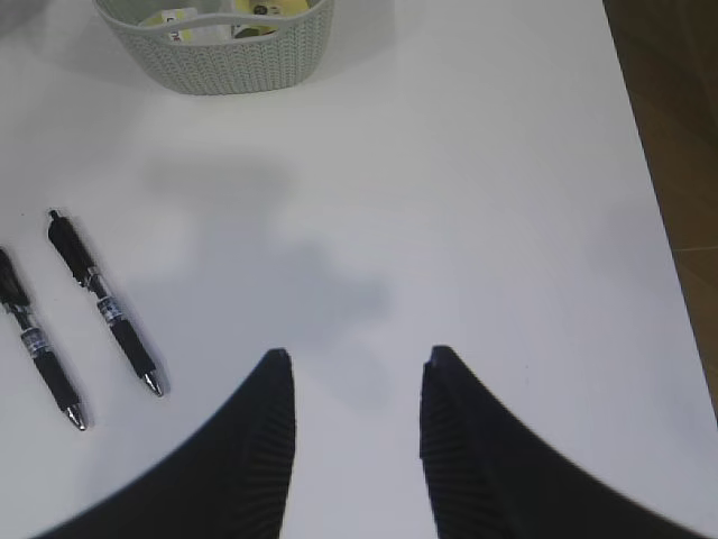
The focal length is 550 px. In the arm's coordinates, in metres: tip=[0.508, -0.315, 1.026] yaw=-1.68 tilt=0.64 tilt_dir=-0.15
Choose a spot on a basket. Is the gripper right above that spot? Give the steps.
Basket: pixel (275, 61)
Where the gripper would land: (338, 365)
Offset right in the picture ≈ -0.042 m
Offset up in the picture ≈ 0.200 m
Picture right, in the arm's axes = (cos(yaw), sin(yaw)) = (cos(-1.68), sin(-1.68)) = (-0.109, -0.994)
Picture up, in the arm's axes = (-sin(yaw), cos(yaw)) = (0.994, -0.109)
Move = offset right * picture right + offset up * picture up = -0.042 * (-0.109, -0.994) + 0.200 * (0.994, -0.109) = (0.203, 0.020) m
Target = tip + move = (0.508, -0.315) + (0.203, 0.020) = (0.711, -0.295) m
Distance to move = sqrt(0.203^2 + 0.020^2) = 0.204 m
Lined up (within 0.02 m)? 0.204 >= 0.02, so no
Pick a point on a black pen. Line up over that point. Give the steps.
Black pen: pixel (63, 236)
Where the gripper would land: (338, 365)
Offset right in the picture ≈ -0.182 m
Offset up in the picture ≈ 0.087 m
Picture right, in the arm's axes = (cos(yaw), sin(yaw)) = (cos(-1.68), sin(-1.68)) = (-0.109, -0.994)
Picture up, in the arm's axes = (-sin(yaw), cos(yaw)) = (0.994, -0.109)
Move = offset right * picture right + offset up * picture up = -0.182 * (-0.109, -0.994) + 0.087 * (0.994, -0.109) = (0.106, 0.171) m
Target = tip + move = (0.508, -0.315) + (0.106, 0.171) = (0.614, -0.144) m
Distance to move = sqrt(0.106^2 + 0.171^2) = 0.201 m
Already lined up (within 0.02 m)? 0.201 >= 0.02, so no
